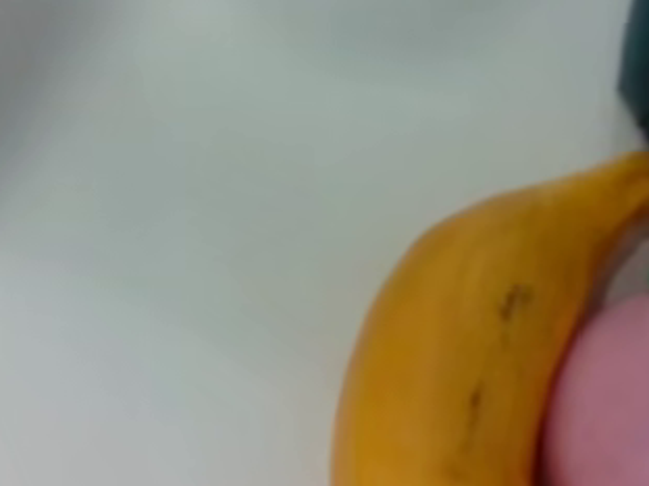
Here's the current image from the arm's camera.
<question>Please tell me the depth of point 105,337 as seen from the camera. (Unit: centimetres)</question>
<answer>Point 105,337 sits 26.0 cm from the camera.</answer>
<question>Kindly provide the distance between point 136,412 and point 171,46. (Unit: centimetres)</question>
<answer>Straight-line distance, point 136,412 to point 171,46: 8.1 cm.</answer>
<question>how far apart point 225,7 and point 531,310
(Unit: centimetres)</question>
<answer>The distance from point 225,7 to point 531,310 is 10.0 cm.</answer>
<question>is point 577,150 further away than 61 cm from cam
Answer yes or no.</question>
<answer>no</answer>
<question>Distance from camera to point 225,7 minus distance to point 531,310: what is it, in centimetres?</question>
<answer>Compared with point 531,310, point 225,7 is farther from the lens by 4.8 cm.</answer>
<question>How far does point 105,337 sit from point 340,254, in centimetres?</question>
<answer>The segment joining point 340,254 and point 105,337 has a length of 5.2 cm.</answer>
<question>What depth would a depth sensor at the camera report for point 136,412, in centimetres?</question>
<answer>Point 136,412 sits 25.5 cm from the camera.</answer>
